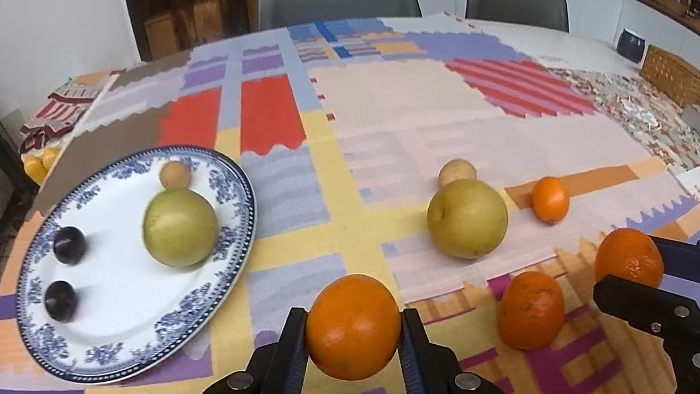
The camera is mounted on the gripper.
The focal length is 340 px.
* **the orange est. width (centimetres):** 3
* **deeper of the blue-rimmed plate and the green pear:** blue-rimmed plate
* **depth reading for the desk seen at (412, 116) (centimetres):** 32
